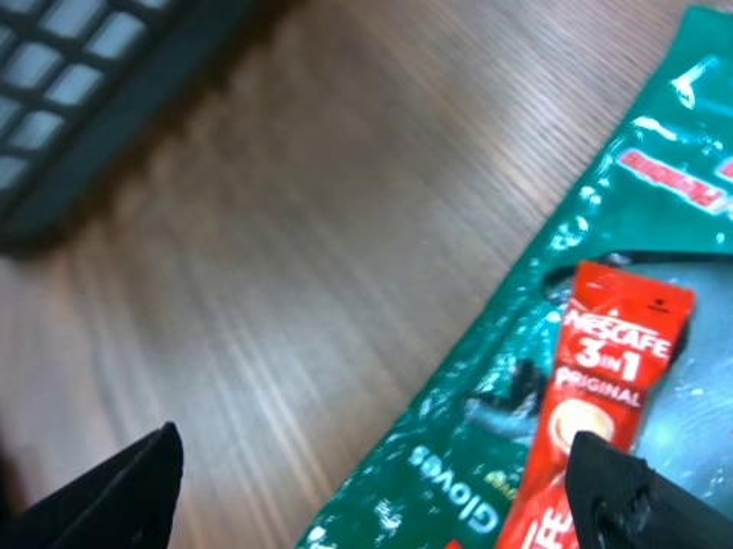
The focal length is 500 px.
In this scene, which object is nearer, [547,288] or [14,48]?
[547,288]

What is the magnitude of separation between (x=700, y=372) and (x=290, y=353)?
164 millimetres

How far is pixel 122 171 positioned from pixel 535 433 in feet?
0.964

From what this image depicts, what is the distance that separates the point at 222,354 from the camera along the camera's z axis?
25.8 cm

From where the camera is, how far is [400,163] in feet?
0.744

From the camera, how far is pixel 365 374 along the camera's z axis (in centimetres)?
21.7

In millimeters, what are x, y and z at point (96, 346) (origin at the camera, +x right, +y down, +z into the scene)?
(-167, 45, 307)

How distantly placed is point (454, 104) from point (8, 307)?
0.348 meters

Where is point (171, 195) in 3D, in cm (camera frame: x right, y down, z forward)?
(-11.6, -4.7, 29.7)

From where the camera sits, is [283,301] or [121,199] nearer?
[283,301]

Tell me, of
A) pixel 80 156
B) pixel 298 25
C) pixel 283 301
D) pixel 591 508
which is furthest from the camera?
pixel 80 156

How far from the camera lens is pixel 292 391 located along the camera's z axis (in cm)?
23.4

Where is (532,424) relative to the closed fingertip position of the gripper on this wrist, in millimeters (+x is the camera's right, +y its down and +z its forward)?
(55, 17, 73)

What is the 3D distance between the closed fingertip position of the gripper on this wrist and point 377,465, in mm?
111

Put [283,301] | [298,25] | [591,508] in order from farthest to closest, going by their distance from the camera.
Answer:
[298,25]
[283,301]
[591,508]

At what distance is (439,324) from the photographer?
20.6 cm

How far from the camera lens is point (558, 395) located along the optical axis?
162mm

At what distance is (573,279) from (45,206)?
0.326 meters

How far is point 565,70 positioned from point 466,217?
2.79 inches

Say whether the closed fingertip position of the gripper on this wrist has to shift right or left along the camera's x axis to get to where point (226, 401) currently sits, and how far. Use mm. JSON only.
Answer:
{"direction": "left", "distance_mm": 72}

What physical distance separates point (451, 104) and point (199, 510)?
23.1cm

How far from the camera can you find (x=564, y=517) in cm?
15.2

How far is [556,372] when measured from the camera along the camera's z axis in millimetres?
164

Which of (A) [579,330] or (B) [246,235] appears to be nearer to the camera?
(A) [579,330]

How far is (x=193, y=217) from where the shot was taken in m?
0.286

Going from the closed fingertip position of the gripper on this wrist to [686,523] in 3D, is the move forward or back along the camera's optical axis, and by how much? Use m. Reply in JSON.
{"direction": "back", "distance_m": 0.035}

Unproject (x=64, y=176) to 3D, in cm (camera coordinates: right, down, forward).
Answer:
(-19.0, -6.2, 31.3)
